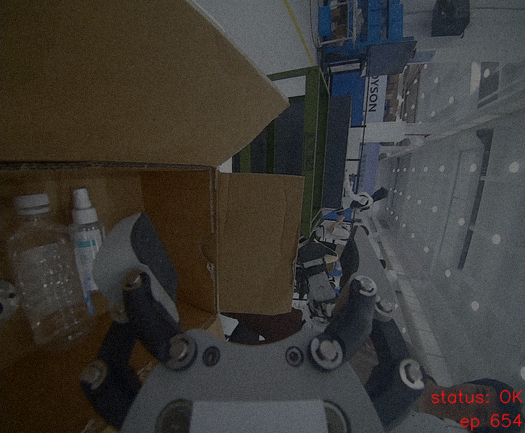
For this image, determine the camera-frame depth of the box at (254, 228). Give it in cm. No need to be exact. 27 cm
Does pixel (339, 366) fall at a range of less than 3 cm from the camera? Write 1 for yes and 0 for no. 0
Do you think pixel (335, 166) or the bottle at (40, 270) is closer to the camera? the bottle at (40, 270)
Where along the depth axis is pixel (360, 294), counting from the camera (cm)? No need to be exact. 8 cm
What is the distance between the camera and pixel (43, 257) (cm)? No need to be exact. 20 cm
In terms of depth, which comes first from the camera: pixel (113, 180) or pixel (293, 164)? pixel (113, 180)
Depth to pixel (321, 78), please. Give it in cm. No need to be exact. 86 cm
